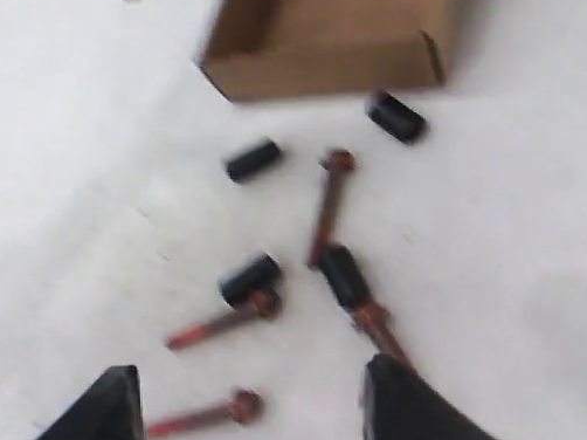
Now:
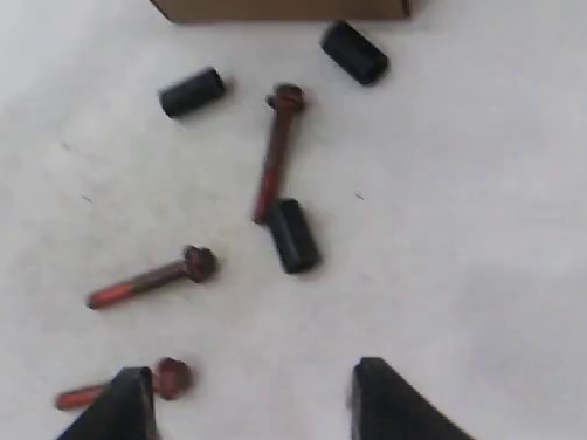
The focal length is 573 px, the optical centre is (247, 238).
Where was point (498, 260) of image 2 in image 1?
out of view
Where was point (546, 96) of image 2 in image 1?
out of view
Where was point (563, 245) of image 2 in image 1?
out of view
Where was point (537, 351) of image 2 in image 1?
out of view
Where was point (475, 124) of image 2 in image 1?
out of view
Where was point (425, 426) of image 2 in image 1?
on the gripper
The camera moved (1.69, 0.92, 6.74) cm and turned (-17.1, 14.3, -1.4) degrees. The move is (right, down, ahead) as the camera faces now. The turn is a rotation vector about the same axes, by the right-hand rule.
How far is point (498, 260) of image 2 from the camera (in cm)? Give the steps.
Same point in image 1: out of view, so can't triangulate
Estimated depth: about 25.1 cm
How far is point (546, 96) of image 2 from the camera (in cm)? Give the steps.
Same point in image 1: out of view, so can't triangulate
Estimated depth: about 27.0 cm
